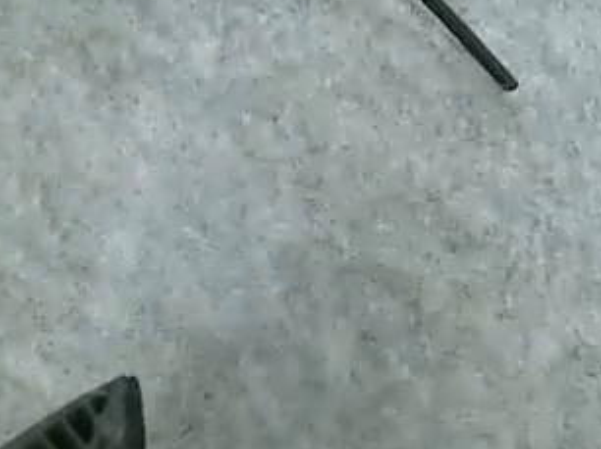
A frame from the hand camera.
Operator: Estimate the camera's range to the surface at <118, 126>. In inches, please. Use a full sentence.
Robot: The distance from the camera to the surface at <118, 126> comes out to 7.4in.
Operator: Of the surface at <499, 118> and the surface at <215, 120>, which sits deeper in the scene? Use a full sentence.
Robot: In this photo, of the surface at <499, 118> and the surface at <215, 120>, the more distant one is the surface at <499, 118>.
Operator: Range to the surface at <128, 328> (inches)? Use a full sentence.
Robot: Relative to the camera, the surface at <128, 328> sits at a depth of 6.7in.
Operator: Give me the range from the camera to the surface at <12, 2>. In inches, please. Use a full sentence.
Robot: The camera sees the surface at <12, 2> at a depth of 7.4in.
